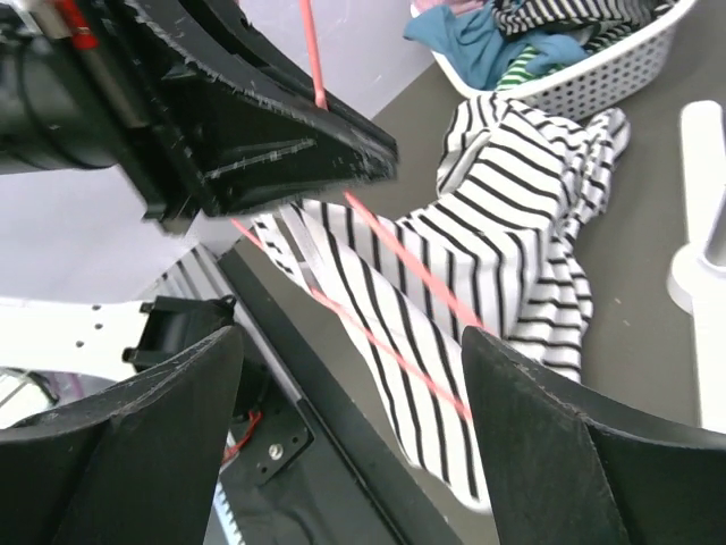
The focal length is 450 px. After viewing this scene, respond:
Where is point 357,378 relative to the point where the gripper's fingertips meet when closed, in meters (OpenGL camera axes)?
(-0.001, -0.081, -0.292)

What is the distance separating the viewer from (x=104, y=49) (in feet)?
0.454

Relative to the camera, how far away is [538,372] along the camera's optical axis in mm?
101

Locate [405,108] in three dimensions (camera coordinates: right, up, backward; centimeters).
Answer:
(6.3, 24.7, -65.3)

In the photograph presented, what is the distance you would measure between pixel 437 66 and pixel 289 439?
56.7 cm

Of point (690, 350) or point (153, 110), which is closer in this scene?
point (153, 110)

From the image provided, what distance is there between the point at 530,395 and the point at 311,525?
34.9cm

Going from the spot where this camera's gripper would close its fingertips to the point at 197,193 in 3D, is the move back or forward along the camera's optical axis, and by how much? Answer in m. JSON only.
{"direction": "forward", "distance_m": 0.038}

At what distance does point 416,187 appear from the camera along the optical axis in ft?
1.799

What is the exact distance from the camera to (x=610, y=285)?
14.85 inches

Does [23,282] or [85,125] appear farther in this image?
[23,282]

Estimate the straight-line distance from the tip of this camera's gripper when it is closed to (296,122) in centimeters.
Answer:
8.5

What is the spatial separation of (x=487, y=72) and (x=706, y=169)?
0.258m

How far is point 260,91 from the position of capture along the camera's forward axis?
6.29 inches

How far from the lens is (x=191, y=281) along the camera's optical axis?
655mm

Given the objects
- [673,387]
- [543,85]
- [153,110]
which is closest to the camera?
[153,110]

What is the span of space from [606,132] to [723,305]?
0.173m

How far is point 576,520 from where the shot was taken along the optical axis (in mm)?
72

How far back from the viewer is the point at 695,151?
38.8 cm

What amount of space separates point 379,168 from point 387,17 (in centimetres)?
61.3

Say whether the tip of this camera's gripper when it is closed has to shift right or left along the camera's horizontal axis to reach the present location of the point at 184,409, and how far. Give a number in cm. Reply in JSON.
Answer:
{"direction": "left", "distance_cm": 3.6}

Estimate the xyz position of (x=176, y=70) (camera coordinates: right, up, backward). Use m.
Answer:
(-0.066, 0.072, -0.155)

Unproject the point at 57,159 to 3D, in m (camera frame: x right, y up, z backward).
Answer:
(-0.129, 0.049, -0.186)

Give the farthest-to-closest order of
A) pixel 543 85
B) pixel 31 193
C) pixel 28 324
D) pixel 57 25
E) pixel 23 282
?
1. pixel 23 282
2. pixel 31 193
3. pixel 543 85
4. pixel 28 324
5. pixel 57 25

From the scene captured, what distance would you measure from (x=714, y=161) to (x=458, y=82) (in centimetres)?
25.1

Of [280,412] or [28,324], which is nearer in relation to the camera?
[28,324]

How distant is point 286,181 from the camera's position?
194 mm
